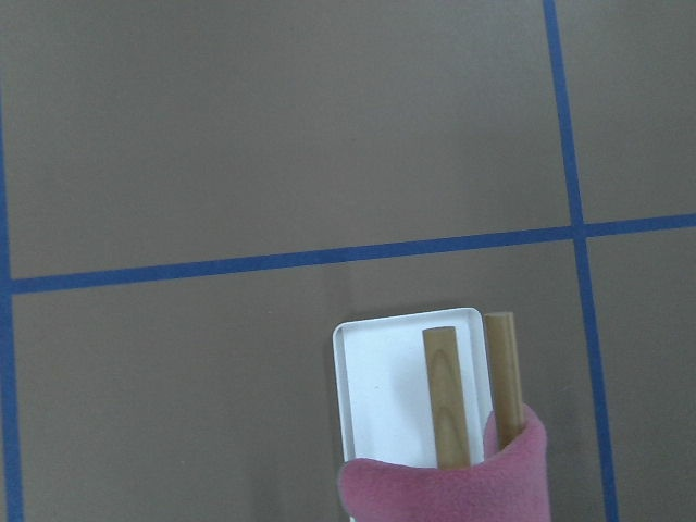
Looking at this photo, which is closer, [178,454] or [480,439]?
[178,454]

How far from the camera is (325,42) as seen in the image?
14.37 inches

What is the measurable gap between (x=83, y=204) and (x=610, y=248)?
37.8cm

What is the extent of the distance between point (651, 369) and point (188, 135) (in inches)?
14.92

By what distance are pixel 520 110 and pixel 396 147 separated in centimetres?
10.0

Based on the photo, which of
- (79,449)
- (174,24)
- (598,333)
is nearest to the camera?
(79,449)

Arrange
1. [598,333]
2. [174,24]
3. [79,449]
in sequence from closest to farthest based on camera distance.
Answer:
[79,449]
[174,24]
[598,333]

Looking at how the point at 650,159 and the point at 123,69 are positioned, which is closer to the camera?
the point at 123,69

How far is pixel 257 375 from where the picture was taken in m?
0.343

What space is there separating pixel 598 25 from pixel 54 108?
404mm

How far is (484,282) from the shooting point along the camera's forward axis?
1.207ft

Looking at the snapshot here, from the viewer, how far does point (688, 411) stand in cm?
38.2

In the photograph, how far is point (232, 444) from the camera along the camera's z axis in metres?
0.338

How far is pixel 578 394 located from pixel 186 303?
28.7 cm

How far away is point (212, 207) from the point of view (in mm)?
347

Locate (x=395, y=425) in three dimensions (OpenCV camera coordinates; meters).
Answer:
(0.032, 0.112, 0.351)

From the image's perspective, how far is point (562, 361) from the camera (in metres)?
0.371

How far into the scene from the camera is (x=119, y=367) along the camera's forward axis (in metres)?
0.332

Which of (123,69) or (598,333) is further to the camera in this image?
(598,333)

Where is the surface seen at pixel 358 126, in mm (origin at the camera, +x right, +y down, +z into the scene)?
(7, -99, 364)

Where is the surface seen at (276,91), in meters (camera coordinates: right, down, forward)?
(-0.051, -0.122, 0.358)

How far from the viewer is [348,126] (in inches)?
14.29

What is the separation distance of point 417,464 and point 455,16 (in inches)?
12.90
